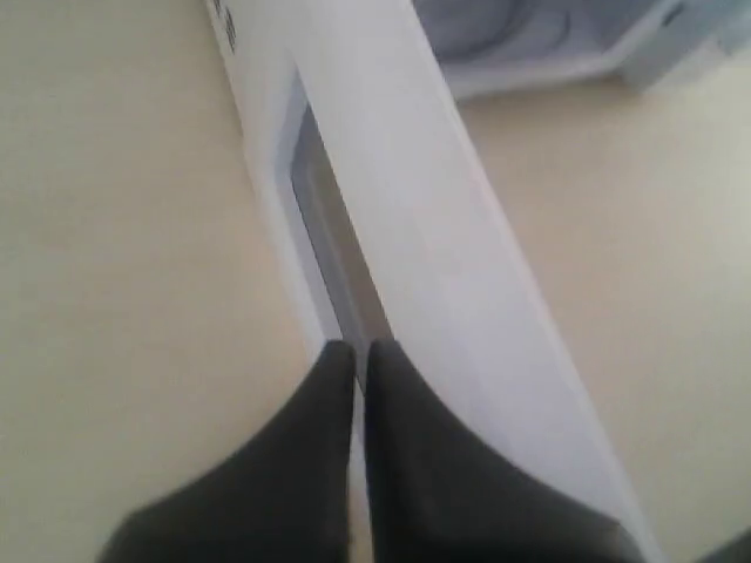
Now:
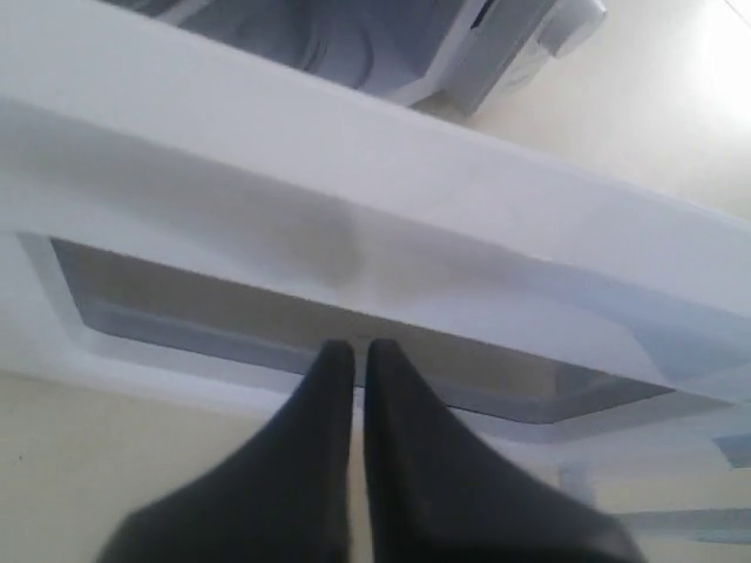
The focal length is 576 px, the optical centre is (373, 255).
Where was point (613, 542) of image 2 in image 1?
on the gripper
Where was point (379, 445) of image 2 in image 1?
on the gripper
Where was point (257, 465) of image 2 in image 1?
on the gripper
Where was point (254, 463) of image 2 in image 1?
on the gripper
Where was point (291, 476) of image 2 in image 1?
on the gripper
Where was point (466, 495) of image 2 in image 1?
on the gripper
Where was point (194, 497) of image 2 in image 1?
on the gripper
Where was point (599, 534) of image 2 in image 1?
on the gripper
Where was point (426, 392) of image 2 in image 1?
on the gripper
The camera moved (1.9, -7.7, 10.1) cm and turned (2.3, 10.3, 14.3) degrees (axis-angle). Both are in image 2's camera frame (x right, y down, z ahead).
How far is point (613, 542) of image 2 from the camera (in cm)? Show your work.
Match in image 1: it moves with the camera, so can't triangulate
Depth ≈ 5.2 cm
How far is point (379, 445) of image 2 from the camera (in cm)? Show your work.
Match in image 1: it moves with the camera, so can't triangulate
Depth ≈ 9.3 cm
